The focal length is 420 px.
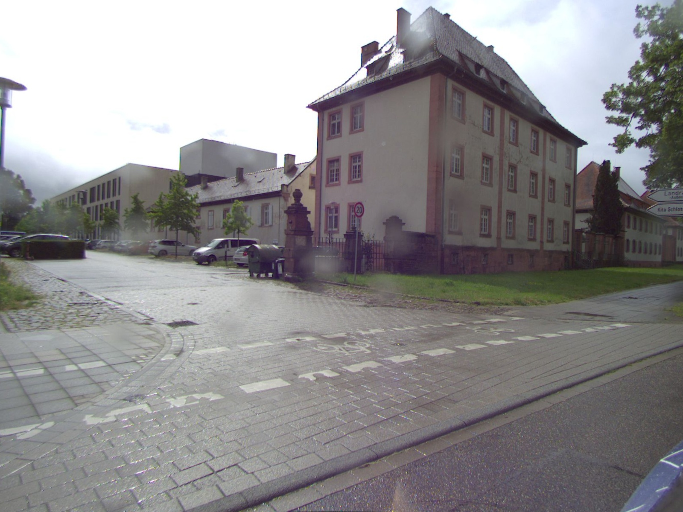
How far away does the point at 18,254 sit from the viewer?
2980 cm

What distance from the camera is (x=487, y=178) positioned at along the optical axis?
2848 cm

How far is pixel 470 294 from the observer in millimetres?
13437

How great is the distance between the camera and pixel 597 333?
26.1ft

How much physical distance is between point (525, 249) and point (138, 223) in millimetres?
39525

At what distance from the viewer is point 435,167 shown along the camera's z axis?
2411cm

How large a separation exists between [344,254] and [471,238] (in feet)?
35.3

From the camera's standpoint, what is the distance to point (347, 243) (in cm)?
1961

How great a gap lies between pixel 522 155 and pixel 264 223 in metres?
21.5

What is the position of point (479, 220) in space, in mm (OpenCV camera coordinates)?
(8889, -2197, 27493)

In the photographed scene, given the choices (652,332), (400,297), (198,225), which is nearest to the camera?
(652,332)

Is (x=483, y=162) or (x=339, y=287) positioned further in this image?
(x=483, y=162)

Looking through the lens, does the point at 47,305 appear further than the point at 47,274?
No

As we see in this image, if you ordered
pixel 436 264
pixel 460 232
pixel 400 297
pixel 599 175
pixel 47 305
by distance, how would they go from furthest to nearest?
pixel 599 175, pixel 460 232, pixel 436 264, pixel 400 297, pixel 47 305

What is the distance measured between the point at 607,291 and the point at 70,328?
58.7 feet

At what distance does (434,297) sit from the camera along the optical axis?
13128 millimetres

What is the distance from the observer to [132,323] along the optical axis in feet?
25.3

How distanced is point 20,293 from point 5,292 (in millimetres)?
411

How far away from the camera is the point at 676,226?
7637cm

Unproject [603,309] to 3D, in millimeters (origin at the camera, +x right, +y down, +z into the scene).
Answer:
(7193, 1394, 11779)

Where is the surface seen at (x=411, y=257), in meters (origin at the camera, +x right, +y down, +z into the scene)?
(3.67, 0.05, 22.31)

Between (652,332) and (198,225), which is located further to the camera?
(198,225)

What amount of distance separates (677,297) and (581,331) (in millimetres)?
10502
